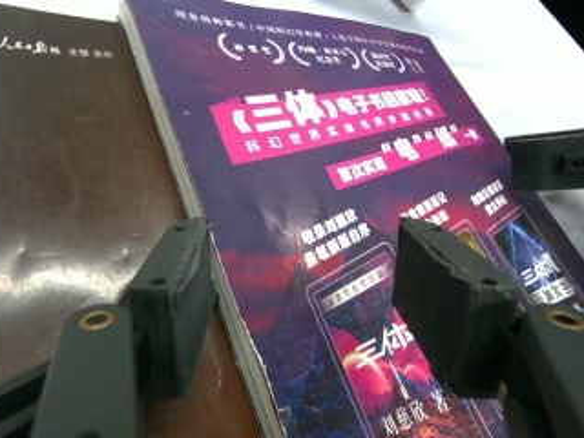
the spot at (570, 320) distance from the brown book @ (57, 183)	11.5cm
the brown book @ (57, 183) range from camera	10.1cm
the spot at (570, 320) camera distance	6.5cm
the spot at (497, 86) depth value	28.6cm
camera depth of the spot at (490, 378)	7.3cm
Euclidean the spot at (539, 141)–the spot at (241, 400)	16.6cm
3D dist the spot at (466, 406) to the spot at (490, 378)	5.7cm
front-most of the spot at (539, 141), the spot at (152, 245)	the spot at (152, 245)
